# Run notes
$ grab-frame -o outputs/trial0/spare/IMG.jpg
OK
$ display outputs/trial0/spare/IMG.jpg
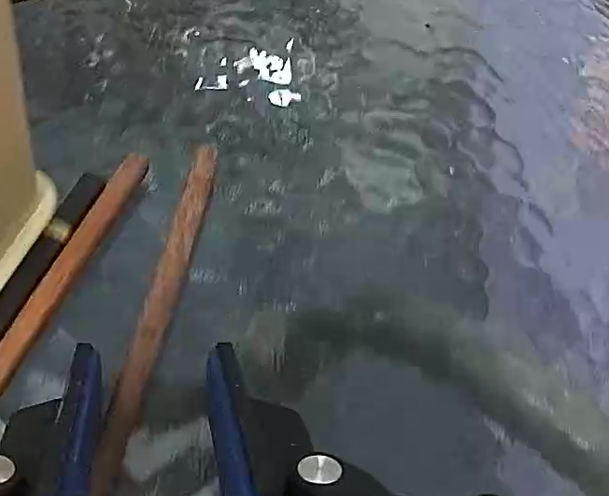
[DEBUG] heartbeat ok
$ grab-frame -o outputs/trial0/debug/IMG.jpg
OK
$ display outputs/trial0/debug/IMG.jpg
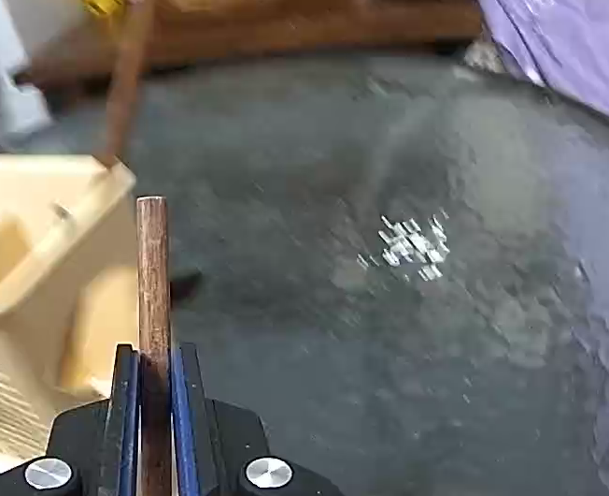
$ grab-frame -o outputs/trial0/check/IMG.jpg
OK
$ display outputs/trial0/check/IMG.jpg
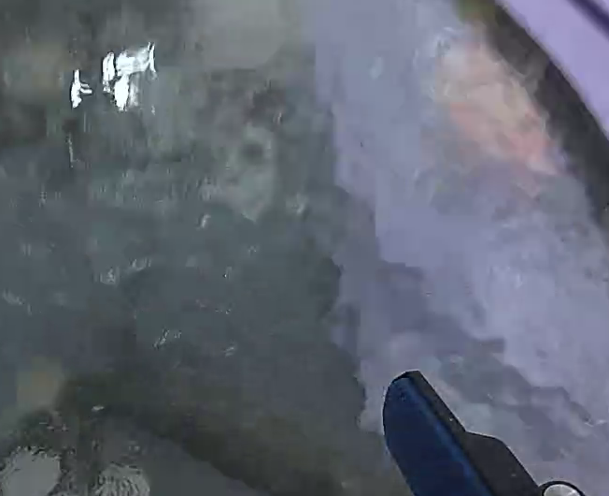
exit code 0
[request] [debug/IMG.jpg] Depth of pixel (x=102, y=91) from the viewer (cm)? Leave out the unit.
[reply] 93.8
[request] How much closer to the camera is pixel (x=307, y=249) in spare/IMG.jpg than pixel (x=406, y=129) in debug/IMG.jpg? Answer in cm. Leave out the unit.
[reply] 32.8
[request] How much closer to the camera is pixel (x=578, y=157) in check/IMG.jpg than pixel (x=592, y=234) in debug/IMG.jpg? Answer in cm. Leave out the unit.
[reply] 9.6
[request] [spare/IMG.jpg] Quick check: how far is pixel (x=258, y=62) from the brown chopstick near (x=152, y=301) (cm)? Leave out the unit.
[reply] 10.5
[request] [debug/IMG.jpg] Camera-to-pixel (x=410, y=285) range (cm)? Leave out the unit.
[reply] 34.0
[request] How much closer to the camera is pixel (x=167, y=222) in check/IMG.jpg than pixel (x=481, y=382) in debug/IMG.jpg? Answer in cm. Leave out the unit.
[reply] 12.0
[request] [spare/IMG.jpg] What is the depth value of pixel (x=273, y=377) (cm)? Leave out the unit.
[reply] 13.7
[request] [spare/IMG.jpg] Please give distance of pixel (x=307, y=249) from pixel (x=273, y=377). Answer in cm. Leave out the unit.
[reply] 3.9
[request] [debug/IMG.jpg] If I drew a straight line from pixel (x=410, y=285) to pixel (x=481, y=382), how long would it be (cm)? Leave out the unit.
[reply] 8.2
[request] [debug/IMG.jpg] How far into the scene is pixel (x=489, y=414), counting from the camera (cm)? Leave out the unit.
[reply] 26.2
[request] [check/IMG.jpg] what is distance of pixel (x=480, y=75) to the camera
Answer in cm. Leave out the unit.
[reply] 26.6
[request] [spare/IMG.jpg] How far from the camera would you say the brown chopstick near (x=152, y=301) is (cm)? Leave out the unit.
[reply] 14.1
